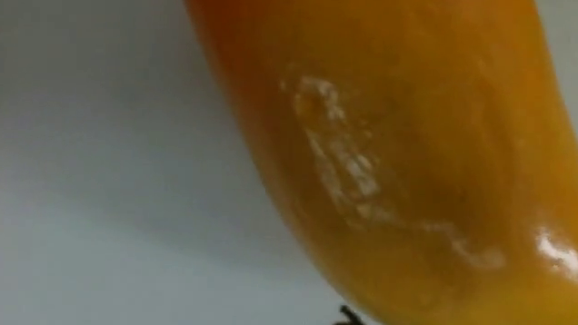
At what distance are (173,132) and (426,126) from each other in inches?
2.98

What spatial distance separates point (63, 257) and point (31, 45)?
50 millimetres

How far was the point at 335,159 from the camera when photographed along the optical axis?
142 millimetres

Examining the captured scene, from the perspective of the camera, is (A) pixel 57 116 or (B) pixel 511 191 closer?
(B) pixel 511 191

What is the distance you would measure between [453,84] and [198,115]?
7.6 centimetres

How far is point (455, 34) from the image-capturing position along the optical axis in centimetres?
14.1

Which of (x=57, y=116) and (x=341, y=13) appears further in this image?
(x=57, y=116)

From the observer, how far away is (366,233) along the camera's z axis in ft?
0.48

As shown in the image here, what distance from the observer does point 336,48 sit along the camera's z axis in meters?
0.14

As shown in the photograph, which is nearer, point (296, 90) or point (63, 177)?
point (296, 90)

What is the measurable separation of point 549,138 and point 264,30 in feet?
0.18

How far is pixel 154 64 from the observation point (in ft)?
0.65

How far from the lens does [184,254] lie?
195 mm

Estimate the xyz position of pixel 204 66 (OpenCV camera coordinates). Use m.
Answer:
(-0.020, -0.023, 0.198)

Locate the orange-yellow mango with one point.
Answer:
[385, 103]

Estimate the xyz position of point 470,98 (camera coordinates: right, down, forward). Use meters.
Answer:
(0.031, -0.011, 0.141)

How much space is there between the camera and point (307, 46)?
5.43 inches

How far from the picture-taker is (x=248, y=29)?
0.14 m
